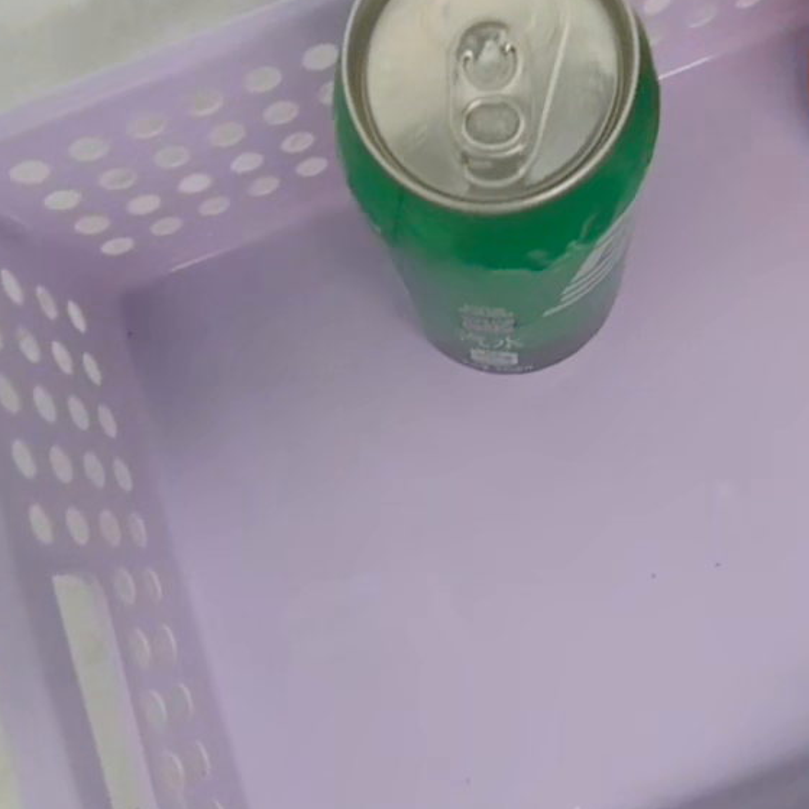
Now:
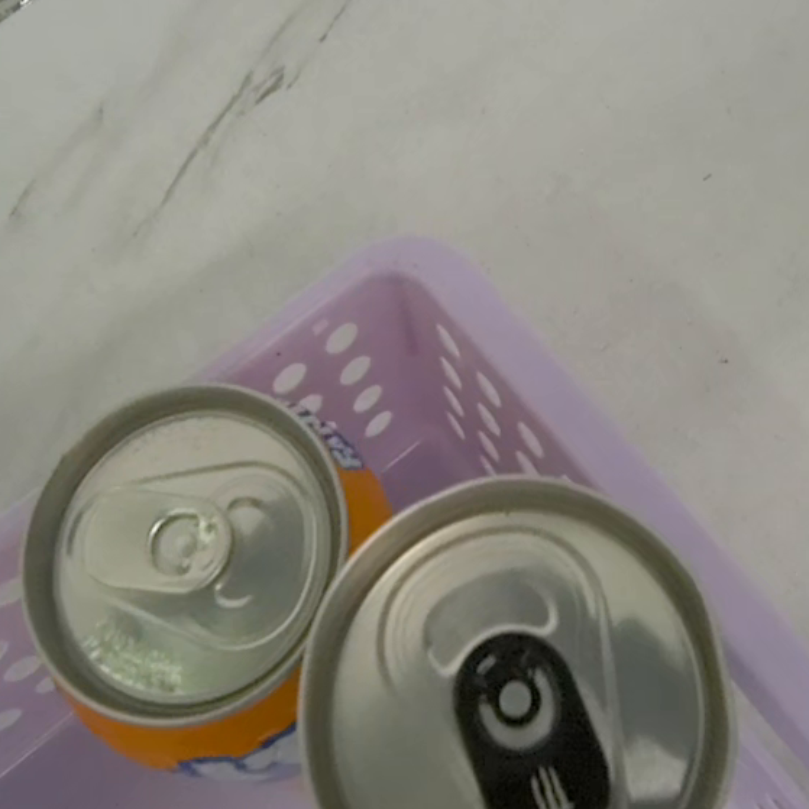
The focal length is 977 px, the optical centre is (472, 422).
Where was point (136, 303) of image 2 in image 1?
out of view
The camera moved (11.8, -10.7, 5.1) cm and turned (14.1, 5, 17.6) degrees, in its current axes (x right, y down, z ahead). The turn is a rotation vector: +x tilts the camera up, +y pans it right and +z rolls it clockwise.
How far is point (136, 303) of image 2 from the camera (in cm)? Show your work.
Match in image 1: out of view, so can't triangulate
Depth by eye ≈ 29.6 cm
